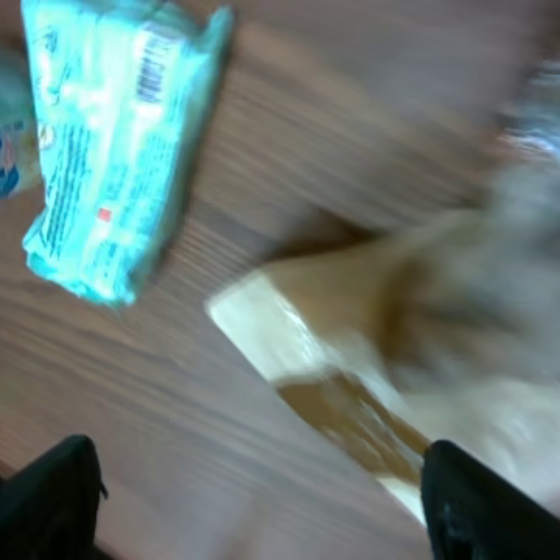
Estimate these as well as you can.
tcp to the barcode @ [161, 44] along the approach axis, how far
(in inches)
4.0
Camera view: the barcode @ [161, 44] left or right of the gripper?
left
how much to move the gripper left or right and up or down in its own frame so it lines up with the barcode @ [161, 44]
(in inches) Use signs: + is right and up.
(-1.3, 2.8)
